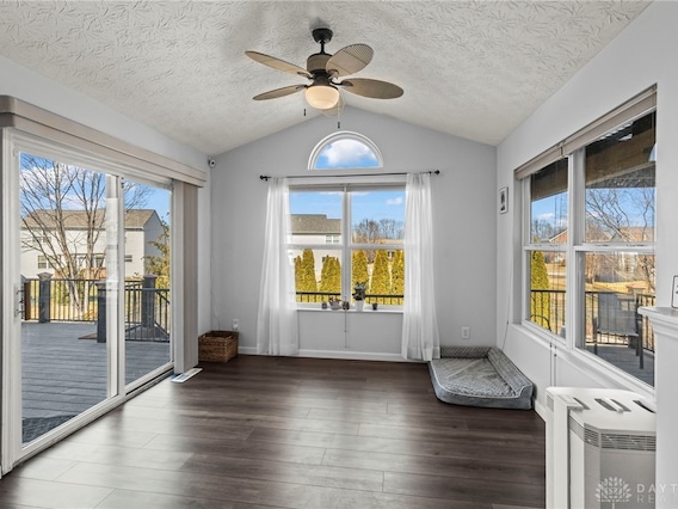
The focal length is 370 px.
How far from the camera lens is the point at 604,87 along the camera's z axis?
2134 mm

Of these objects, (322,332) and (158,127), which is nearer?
(158,127)

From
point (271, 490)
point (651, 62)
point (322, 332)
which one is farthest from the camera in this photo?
point (322, 332)

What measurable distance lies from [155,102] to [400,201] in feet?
9.15

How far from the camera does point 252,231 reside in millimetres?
4827

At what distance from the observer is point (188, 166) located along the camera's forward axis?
4.04 m

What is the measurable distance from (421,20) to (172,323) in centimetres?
373

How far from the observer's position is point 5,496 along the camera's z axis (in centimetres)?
207

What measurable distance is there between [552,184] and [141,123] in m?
3.72

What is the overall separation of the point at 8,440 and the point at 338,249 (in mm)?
3375

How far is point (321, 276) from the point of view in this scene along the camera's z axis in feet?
15.8

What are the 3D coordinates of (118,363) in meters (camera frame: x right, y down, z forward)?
(-1.92, 0.96, 3.31)

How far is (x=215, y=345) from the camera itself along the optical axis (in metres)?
4.49

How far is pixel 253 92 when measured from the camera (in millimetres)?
3638

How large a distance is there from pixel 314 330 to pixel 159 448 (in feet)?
7.80

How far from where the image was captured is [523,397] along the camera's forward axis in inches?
123

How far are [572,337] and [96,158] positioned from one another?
385 centimetres

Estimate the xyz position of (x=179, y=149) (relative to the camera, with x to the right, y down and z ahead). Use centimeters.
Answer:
(-177, -116, 419)

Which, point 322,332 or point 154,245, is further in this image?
point 322,332

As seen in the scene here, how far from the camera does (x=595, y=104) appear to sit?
7.35 ft

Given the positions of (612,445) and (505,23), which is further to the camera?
(505,23)

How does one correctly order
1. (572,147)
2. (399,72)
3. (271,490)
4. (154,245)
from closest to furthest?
(271,490) < (572,147) < (399,72) < (154,245)

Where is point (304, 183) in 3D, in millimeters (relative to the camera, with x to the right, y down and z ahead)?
(-423, -888, 4681)
